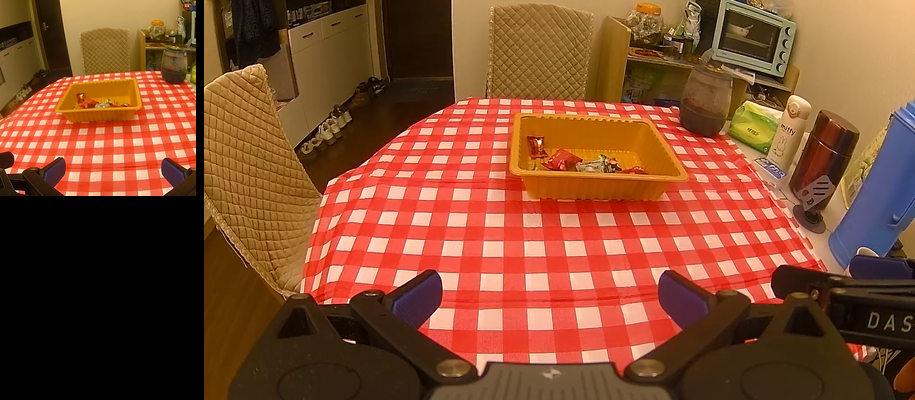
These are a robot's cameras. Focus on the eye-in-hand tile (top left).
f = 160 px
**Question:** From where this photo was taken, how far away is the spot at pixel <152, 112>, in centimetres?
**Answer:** About 53.6 cm.

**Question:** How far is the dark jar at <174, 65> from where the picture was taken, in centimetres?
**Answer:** About 65.9 cm from the camera.

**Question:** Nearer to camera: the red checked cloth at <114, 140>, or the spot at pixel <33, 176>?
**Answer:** That would be the spot at pixel <33, 176>.

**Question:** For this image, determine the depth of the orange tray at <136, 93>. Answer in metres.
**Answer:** It's roughly 0.539 m from the lens.

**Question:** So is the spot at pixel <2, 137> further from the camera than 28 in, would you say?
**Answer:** no

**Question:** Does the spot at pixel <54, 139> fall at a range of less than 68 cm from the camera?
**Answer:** yes

